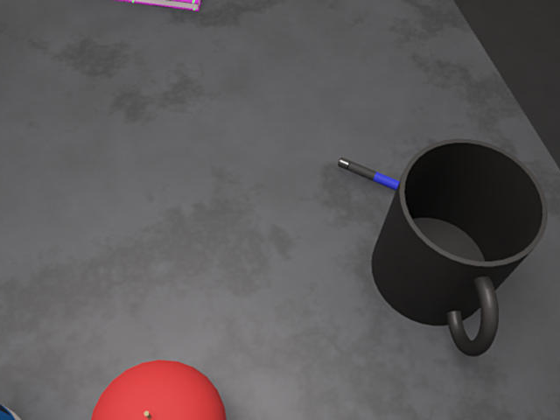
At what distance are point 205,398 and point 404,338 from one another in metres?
0.157

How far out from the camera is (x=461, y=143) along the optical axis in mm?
382

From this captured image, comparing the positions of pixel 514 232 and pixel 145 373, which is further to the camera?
pixel 514 232

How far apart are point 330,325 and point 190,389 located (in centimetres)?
12.7

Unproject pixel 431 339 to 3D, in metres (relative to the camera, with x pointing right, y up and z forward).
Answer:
(0.109, -0.093, 0.423)

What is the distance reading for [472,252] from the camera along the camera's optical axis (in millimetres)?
454

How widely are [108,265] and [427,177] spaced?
0.241m

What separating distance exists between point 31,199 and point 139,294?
0.403 feet

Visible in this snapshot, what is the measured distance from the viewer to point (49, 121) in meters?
0.508

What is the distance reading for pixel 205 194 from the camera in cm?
47.7

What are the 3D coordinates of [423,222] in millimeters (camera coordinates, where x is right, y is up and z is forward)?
(113, -10, 466)

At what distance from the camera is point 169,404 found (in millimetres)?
326

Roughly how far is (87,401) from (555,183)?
15.73 inches

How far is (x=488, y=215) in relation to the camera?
427 mm

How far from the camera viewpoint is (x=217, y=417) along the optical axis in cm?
34.0

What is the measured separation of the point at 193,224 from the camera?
46.3cm

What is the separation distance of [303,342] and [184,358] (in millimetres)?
83

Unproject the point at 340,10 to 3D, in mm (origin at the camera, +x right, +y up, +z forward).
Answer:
(60, 197, 587)

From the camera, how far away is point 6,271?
17.28 inches
